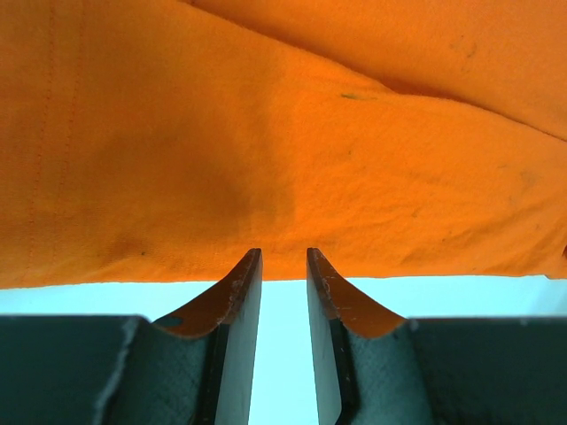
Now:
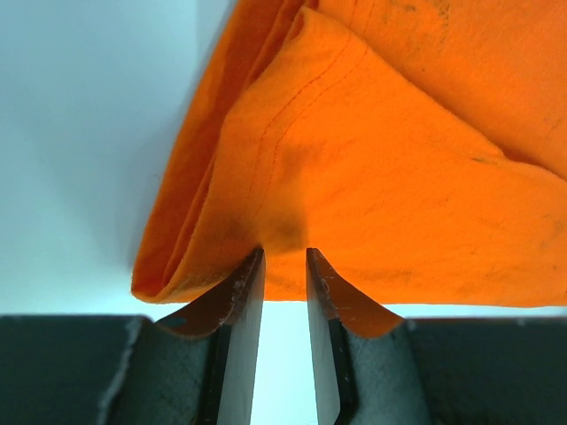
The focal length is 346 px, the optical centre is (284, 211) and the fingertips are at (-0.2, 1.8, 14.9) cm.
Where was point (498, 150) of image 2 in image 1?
[371, 81]
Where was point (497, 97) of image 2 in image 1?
[365, 22]
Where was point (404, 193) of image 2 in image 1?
[286, 151]
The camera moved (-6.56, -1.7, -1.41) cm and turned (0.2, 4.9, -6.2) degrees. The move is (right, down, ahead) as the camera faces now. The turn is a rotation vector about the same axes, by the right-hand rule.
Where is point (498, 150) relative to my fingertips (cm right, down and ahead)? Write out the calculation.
Match in image 1: (371, 81)
Lens distortion: small
Corrected for the turn = (371, 81) rotated by (-0.2, -4.9, 6.2) degrees = (353, 93)
Disparity in x = 353 - 498 = -145 px
Pixels from centre = 353 - 284 = 69 px
Depth = (focal length · move right - pixels from centre · move ahead) / disparity = (346 · (-6.56) - 69 · (-1.41)) / (-145) = (-2269.76 - (-97.29)) / (-145) = -2172.47 / (-145) = 15.0 cm
Right of the camera = (x - centre x) · depth / focal length = (498 - 284) · 15.0 / 346 = 9.3 cm
Down from the camera = (y - centre y) · depth / focal length = (150 - 211) · 15.0 / 346 = -2.6 cm
Offset = (right, down, depth) - fingertips = (9.3, -2.6, 15.0) - (-0.2, 1.8, 14.9) = (9.5, -4.4, 0.1) cm
If I closed now, would that point be between the fingertips? no
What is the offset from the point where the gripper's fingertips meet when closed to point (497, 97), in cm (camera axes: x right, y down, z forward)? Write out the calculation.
Match in image 1: (365, 22)
Lens distortion: small
Corrected for the turn = (365, 22) rotated by (-0.2, -4.9, 6.2) degrees = (354, 35)
Disparity in x = 354 - 497 = -143 px
Pixels from centre = 354 - 284 = 70 px
Depth = (focal length · move right - pixels from centre · move ahead) / disparity = (346 · (-6.56) - 70 · (-1.41)) / (-143) = (-2269.76 - (-98.7)) / (-143) = -2171.06 / (-143) = 15.2 cm
Right of the camera = (x - centre x) · depth / focal length = (497 - 284) · 15.2 / 346 = 9.4 cm
Down from the camera = (y - centre y) · depth / focal length = (97 - 211) · 15.2 / 346 = -5.0 cm
Offset = (right, down, depth) - fingertips = (9.4, -5.0, 15.2) - (-0.2, 1.8, 14.9) = (9.6, -6.8, 0.3) cm
If I closed now, would that point be between the fingertips? no
